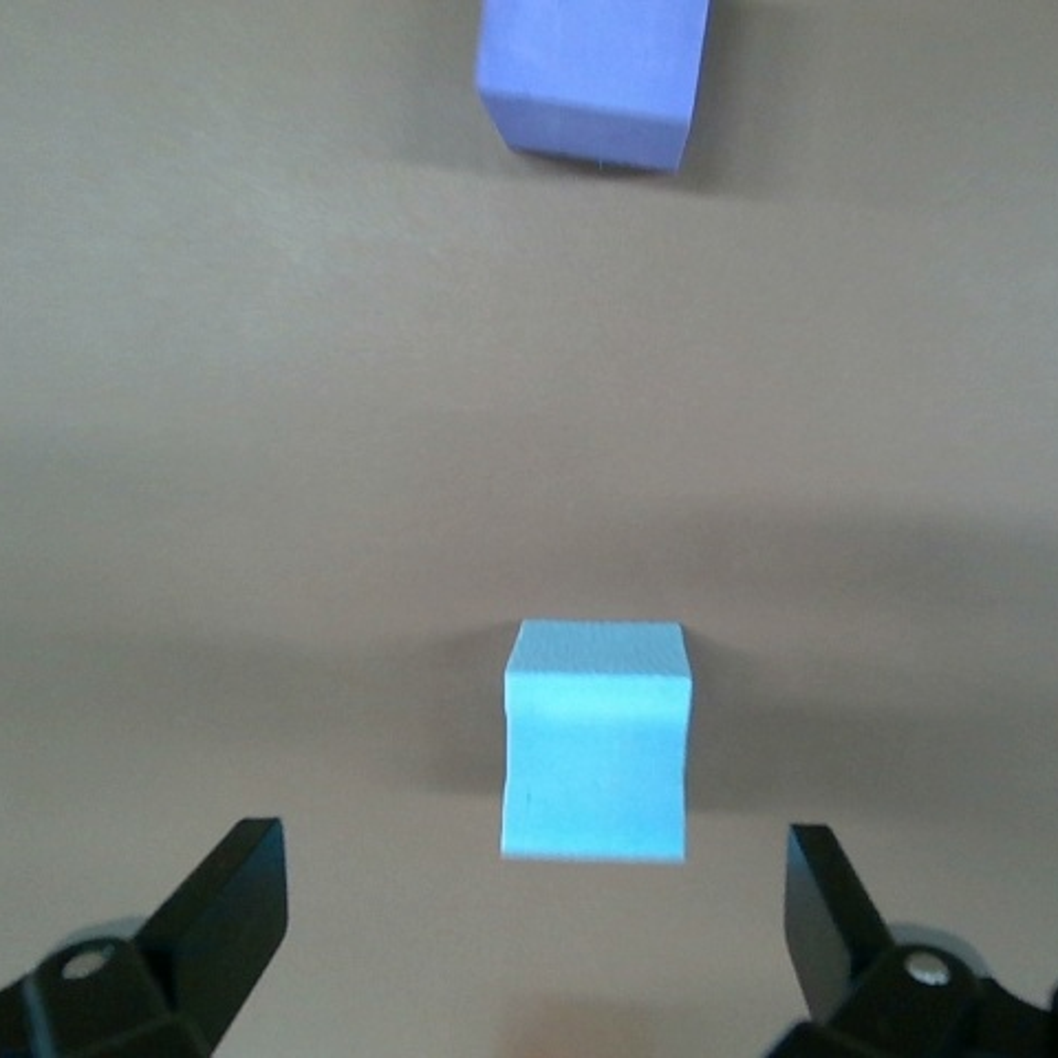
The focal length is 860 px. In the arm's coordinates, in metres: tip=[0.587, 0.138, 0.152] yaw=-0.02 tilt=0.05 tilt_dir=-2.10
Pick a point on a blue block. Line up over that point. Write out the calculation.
Blue block: at (598, 688)
Where the gripper would land: (572, 663)
Offset right in the image ≈ 0.008 m
Offset up in the image ≈ -0.006 m
Image right, in the arm's axes = (cos(yaw), sin(yaw)) = (cos(-0.02), sin(-0.02)) = (1.000, -0.020)
Image up, in the arm's axes = (-sin(yaw), cos(yaw)) = (0.020, 1.000)
Move = offset right × image right + offset up × image up = 0.008 × (1.000, -0.020) + (-0.006) × (0.020, 1.000) = (0.008, -0.006) m
New position = tip + move = (0.587, 0.138) + (0.008, -0.006) = (0.595, 0.132) m
Distance to move = √(0.008² + (-0.006)²) = 0.010 m
Already lined up (within 0.02 m)? 0.010 < 0.02, so yes
